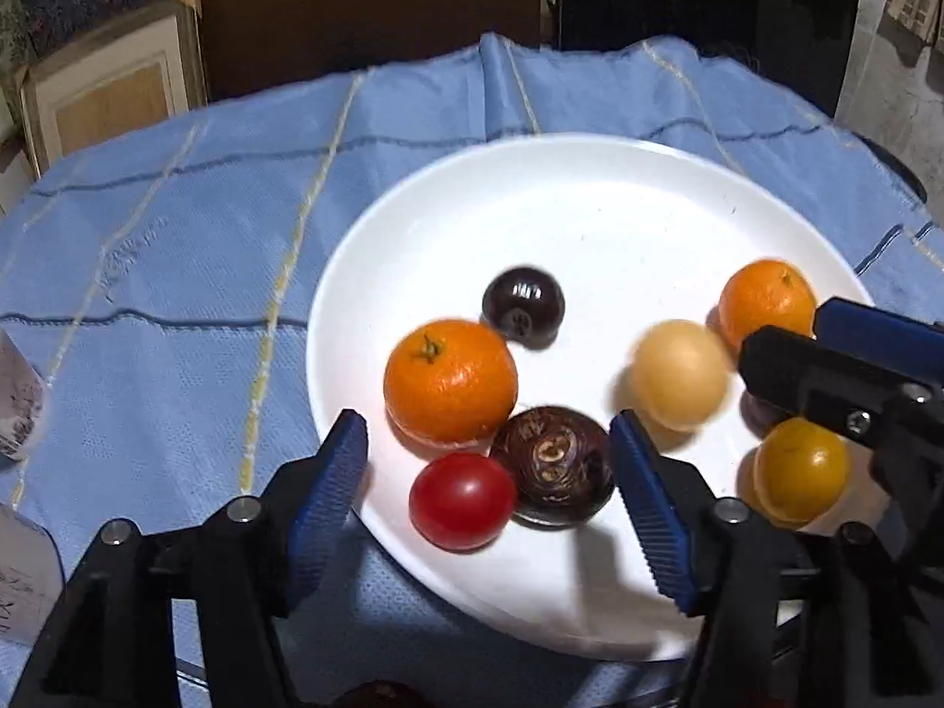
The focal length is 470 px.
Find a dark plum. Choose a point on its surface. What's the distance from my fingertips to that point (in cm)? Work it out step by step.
Where the fingertips would meet: at (485, 424), depth: about 13.1 cm
Dark plum: at (522, 306), depth: about 18.2 cm
Ahead = object depth - fingertip depth = 18.2 - 13.1 = 5.1 cm
Right of the fingertips: about 1.5 cm
Down from the fingertips: about -3.3 cm
Straight-line distance = sqrt(ahead^2 + right^2 + down^2) = sqrt(5.1^2 + 1.5^2 + (-3.3)^2) = 6.3 cm
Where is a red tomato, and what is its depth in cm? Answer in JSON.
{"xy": [462, 501], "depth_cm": 12.2}
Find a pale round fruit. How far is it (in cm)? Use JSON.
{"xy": [680, 374], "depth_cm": 14.2}
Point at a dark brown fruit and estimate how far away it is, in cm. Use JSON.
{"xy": [553, 465], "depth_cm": 13.7}
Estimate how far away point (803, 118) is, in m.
0.37
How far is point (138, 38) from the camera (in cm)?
76.2
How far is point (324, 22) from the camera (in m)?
0.92
